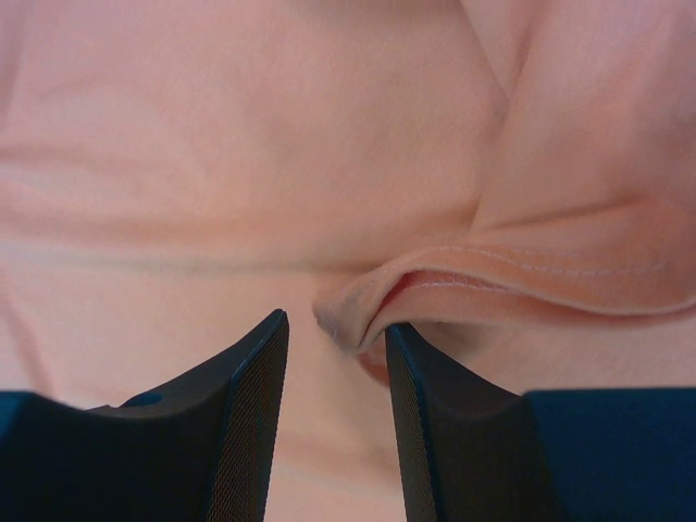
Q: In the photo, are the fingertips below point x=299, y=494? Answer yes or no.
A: No.
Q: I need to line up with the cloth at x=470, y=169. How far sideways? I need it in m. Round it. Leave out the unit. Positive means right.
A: +0.04
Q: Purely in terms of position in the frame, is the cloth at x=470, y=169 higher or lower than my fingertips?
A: Higher.
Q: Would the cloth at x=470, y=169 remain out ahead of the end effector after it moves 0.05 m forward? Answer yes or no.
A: No.
